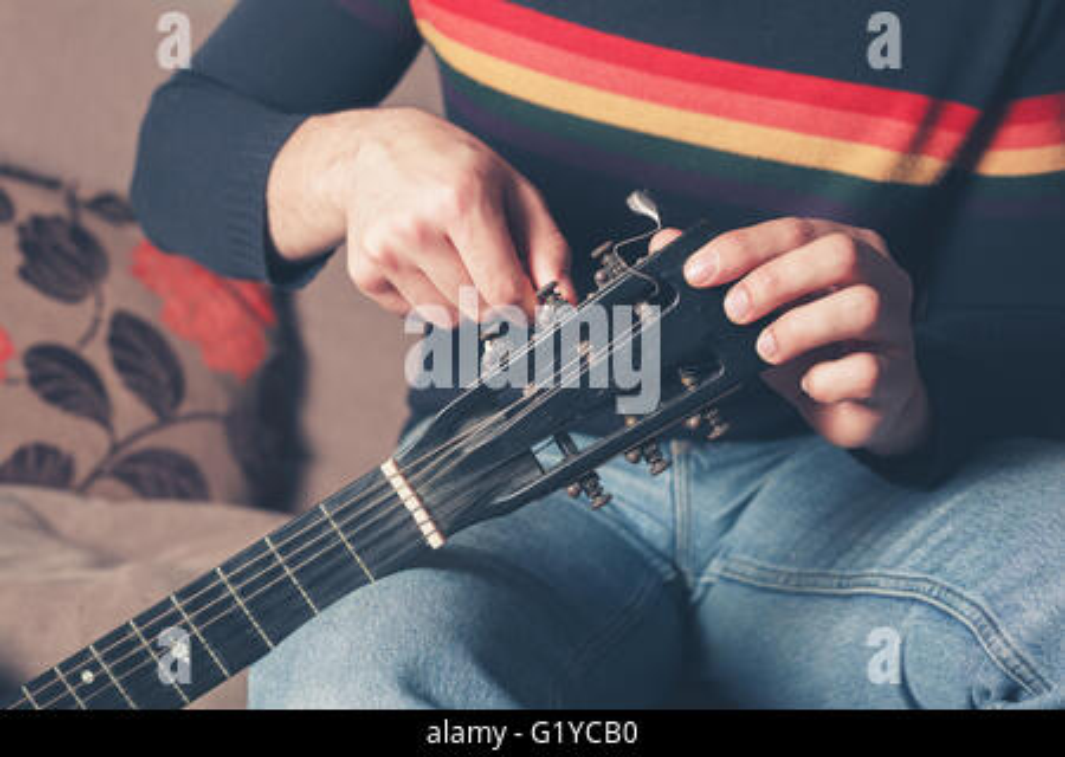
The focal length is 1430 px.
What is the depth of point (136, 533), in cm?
104.6
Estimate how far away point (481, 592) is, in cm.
74.9
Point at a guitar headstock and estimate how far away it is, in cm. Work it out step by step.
Location: (585, 386)
Endpoints: (424, 500), (723, 287)
Size in the image = sqrt((723 - 424)**2 + (500 - 287)**2) = 367 px
Physical size ~ 17.3 cm
Depth = focal length * physical size / size in the image = 1430 * 17.3 / 367 = 67.4 cm
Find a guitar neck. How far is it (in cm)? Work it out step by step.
Location: (235, 609)
Endpoints: (13, 708), (405, 509)
Size in the image = sqrt((405 - 13)**2 + (708 - 509)**2) = 440 px
Physical size ~ 22.3 cm
Depth = focal length * physical size / size in the image = 1430 * 22.3 / 440 = 72.5 cm
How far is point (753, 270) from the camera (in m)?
0.660
